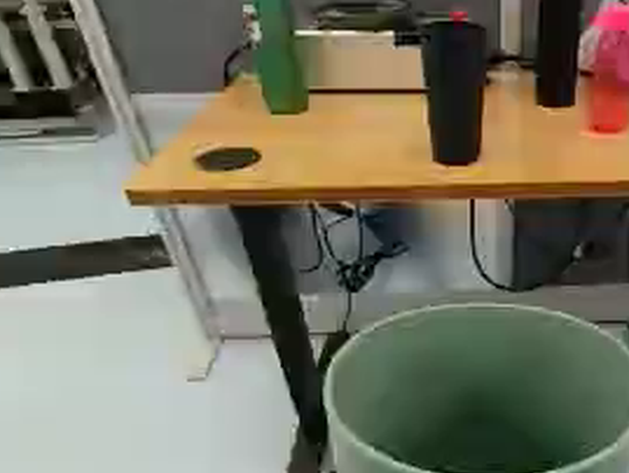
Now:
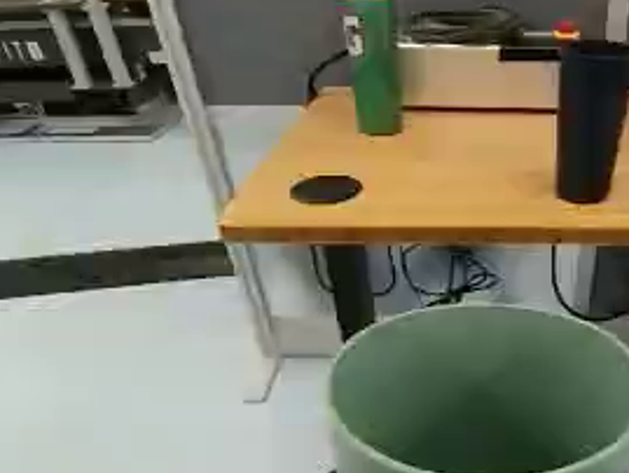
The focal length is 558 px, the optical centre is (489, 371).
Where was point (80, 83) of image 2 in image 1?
[20, 85]
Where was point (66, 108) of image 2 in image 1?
[8, 111]
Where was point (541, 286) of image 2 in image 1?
[464, 263]
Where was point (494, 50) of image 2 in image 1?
[389, 35]
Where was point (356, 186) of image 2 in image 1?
[256, 155]
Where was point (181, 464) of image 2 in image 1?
[122, 438]
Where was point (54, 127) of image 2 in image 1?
out of view
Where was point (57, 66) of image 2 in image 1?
out of view
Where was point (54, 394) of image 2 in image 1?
out of view
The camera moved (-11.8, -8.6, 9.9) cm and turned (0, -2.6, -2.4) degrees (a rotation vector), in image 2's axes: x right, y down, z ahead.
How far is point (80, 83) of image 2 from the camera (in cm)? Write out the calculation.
Same point in image 1: (20, 85)
Lens distortion: too large to triangulate
Estimated depth ≈ 267.7 cm
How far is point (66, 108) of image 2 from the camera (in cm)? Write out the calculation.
Same point in image 1: (8, 111)
Lens distortion: too large to triangulate
Estimated depth ≈ 296.9 cm
